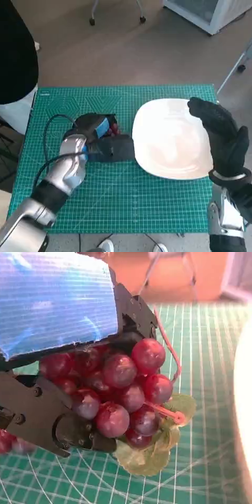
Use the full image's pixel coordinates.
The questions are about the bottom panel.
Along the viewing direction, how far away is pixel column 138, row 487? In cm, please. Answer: 13.4cm.
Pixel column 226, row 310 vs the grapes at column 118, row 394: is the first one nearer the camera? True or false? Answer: False.
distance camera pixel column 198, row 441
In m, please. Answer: 0.153m.
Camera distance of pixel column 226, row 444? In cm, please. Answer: 14.9cm.
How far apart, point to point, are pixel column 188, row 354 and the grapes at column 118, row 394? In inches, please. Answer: 5.6in.
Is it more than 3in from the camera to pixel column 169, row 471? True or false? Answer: True.
